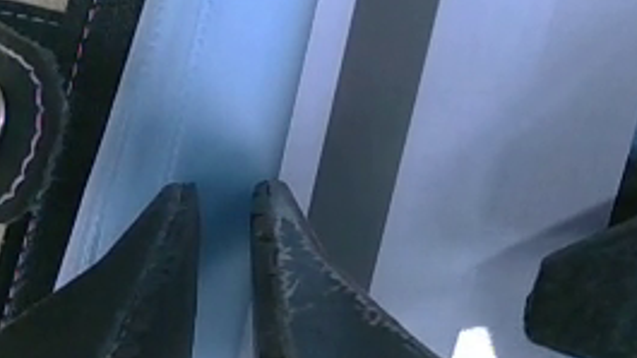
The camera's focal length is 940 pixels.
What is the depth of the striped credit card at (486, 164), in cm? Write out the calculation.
Physical span ≈ 5.7 cm
Endpoints: (293, 116), (615, 197)
Span in pixels = √((615 - 293)² + (197 - 116)²) = 332 px
Depth = focal length · physical span / span in pixels = 940 · 5.7 / 332 = 16.1 cm
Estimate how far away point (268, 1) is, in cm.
14.7
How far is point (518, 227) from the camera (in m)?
0.156
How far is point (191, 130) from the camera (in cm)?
14.9
